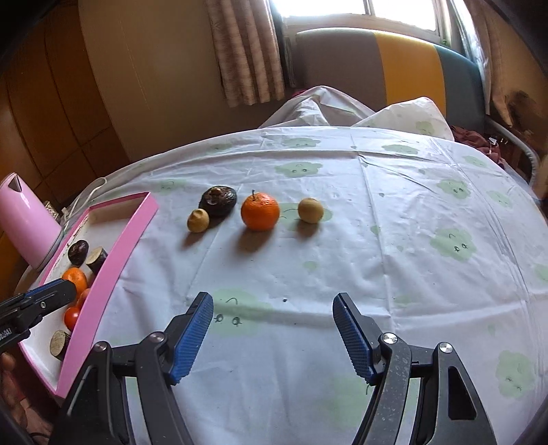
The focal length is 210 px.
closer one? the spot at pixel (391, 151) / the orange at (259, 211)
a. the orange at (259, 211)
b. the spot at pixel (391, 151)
a. the orange at (259, 211)
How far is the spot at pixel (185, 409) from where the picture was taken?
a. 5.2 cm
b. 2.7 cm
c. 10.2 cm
c. 10.2 cm
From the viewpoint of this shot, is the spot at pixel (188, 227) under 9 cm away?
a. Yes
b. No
b. No
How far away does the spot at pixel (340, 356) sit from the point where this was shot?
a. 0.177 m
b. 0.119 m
b. 0.119 m
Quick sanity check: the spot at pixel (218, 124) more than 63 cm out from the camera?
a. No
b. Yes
b. Yes
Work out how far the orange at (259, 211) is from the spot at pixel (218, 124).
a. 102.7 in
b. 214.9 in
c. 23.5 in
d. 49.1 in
d. 49.1 in
